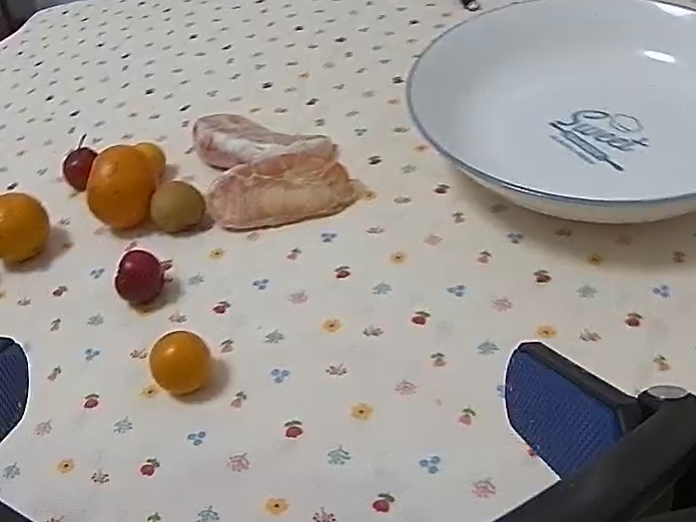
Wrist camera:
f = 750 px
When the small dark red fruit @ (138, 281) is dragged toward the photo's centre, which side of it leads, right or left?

Right

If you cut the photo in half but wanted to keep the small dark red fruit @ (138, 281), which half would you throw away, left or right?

Right

